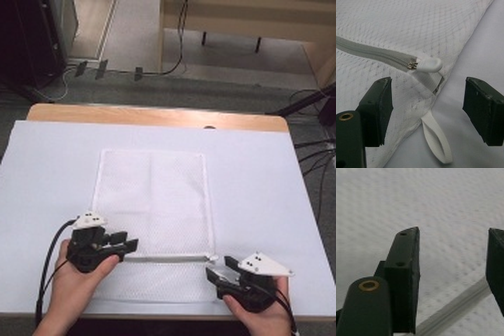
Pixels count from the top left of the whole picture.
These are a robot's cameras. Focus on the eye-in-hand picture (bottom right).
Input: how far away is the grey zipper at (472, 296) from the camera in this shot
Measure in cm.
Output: 16.8
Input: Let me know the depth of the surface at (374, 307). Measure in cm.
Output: 6.4
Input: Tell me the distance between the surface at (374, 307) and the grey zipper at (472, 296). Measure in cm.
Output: 11.6
